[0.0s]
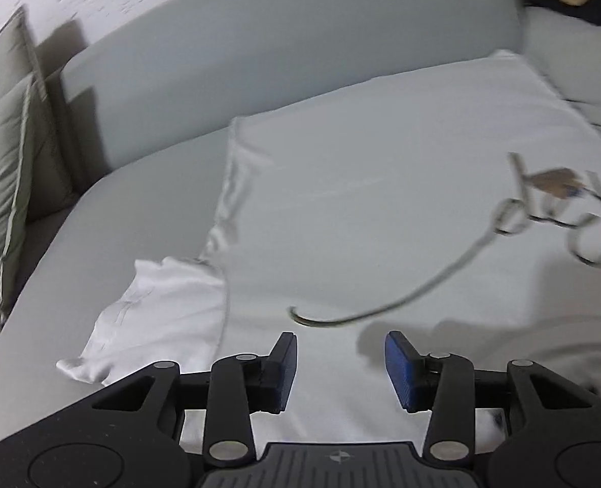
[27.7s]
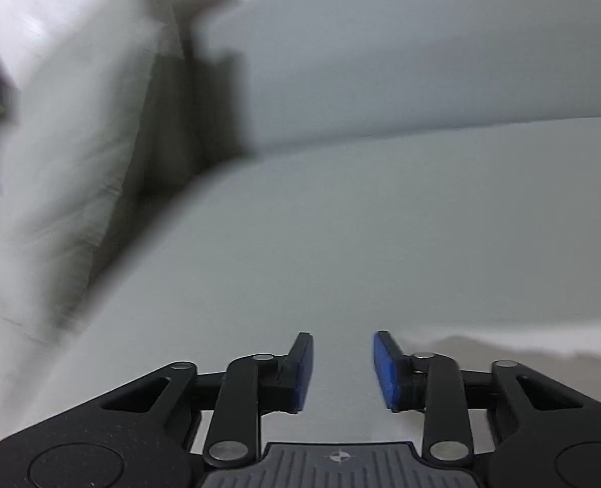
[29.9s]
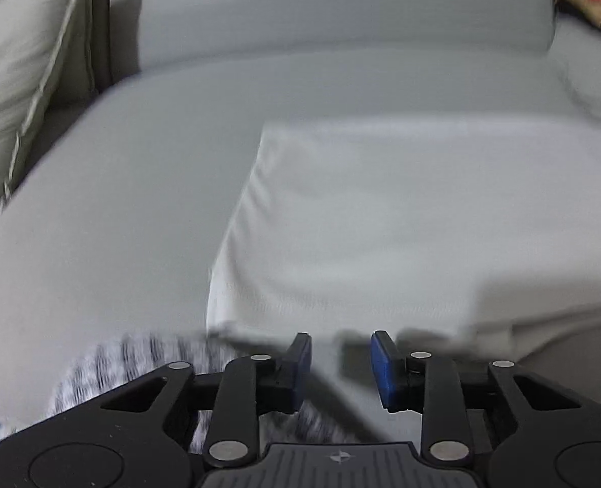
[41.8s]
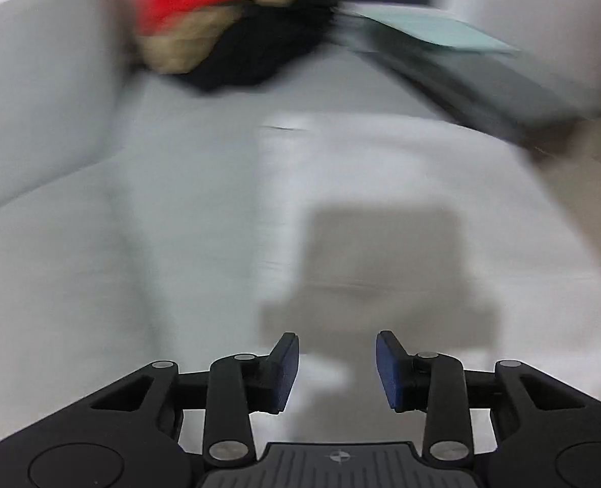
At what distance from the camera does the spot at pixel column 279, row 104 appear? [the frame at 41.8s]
0.354 m
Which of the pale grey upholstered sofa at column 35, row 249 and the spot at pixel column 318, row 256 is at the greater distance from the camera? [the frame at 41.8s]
the pale grey upholstered sofa at column 35, row 249
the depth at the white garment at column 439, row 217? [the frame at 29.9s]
0.248 m
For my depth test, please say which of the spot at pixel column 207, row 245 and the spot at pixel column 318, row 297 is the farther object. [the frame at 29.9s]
the spot at pixel column 207, row 245
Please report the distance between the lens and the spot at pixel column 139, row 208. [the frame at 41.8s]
0.305 m
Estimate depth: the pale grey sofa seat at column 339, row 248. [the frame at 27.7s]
0.299 m
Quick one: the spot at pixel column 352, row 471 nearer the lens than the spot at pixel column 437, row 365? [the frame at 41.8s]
yep
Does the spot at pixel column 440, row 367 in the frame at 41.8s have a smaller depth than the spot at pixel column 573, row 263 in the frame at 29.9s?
yep
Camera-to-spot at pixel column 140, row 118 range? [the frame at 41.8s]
0.384 m
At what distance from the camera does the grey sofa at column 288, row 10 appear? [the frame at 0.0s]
0.522 m
